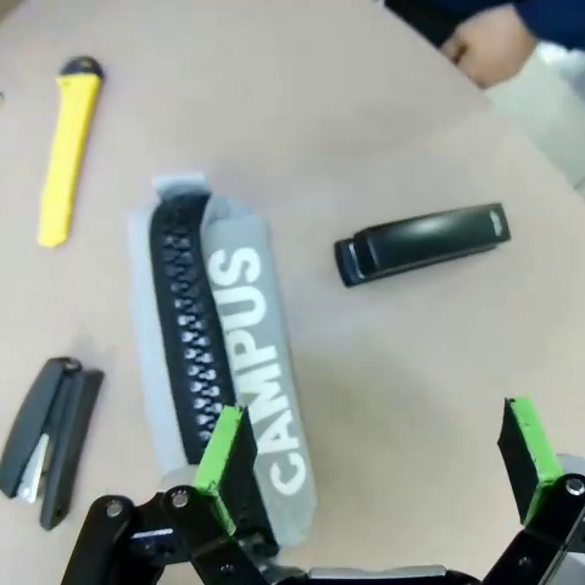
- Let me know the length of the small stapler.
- Probably 12.0 cm.
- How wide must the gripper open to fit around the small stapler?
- Around 3.0 cm, I'd say.
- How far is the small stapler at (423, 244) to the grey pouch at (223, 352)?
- Roughly 13.4 cm.
